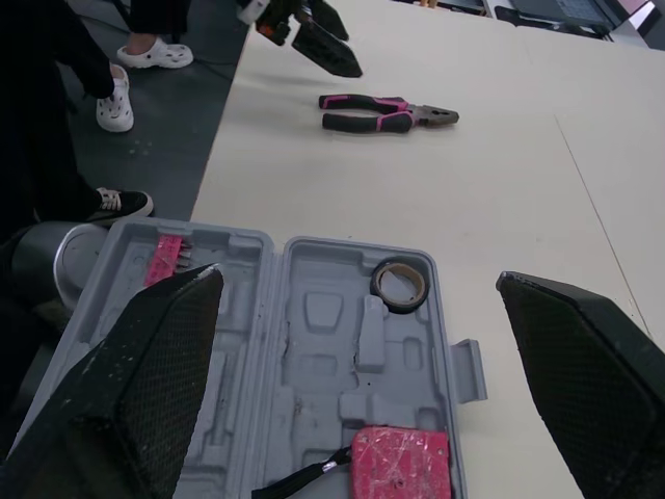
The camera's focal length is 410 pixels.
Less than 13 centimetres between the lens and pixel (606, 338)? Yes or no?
yes
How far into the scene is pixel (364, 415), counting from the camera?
25.5 centimetres
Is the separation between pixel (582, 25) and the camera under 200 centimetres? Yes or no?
yes
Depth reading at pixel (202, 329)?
8.5 centimetres
